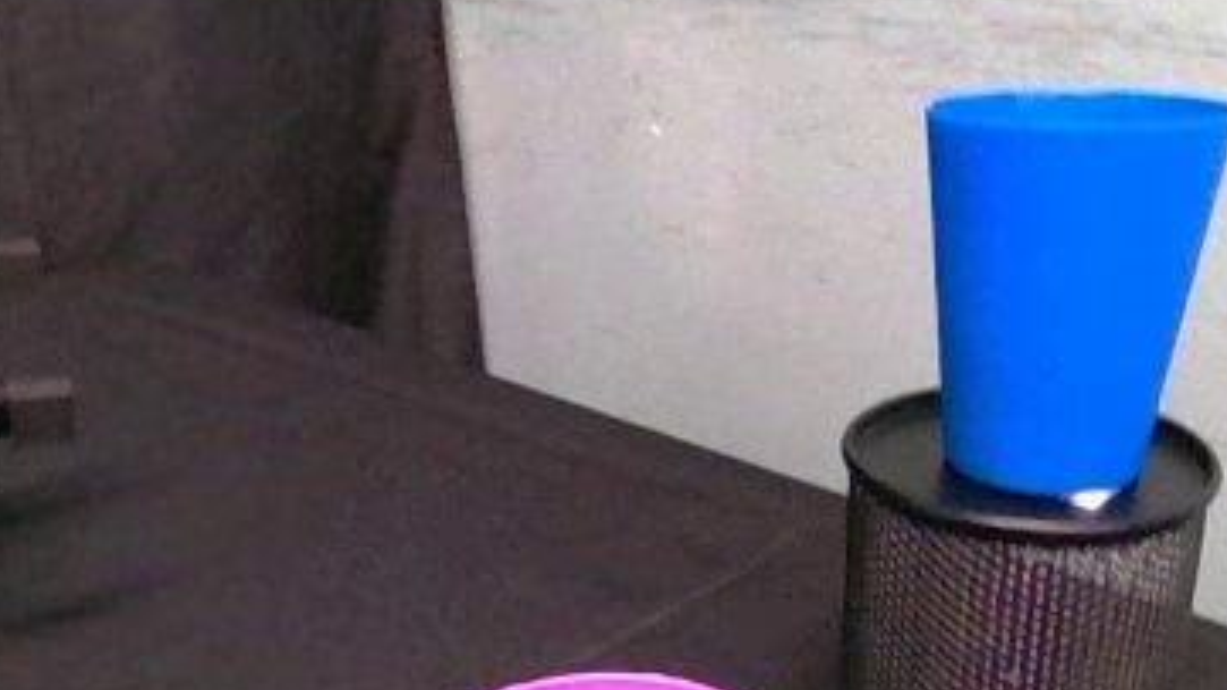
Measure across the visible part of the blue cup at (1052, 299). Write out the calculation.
True span ≈ 5.1 cm
Edges: (936, 299), (1191, 299)
Apparent span = 1191 − 936 = 255 px
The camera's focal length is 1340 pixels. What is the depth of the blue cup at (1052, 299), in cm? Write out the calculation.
Depth = focal length × true span ÷ apparent span = 1340 × 5.1 ÷ 255 = 26.8 cm
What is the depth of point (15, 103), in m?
0.860
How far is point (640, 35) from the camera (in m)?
0.916
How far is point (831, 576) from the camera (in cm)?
46.8
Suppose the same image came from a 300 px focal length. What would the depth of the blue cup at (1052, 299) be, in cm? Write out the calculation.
Depth = focal length × true span ÷ apparent span = 300 × 5.1 ÷ 255 = 6.0 cm
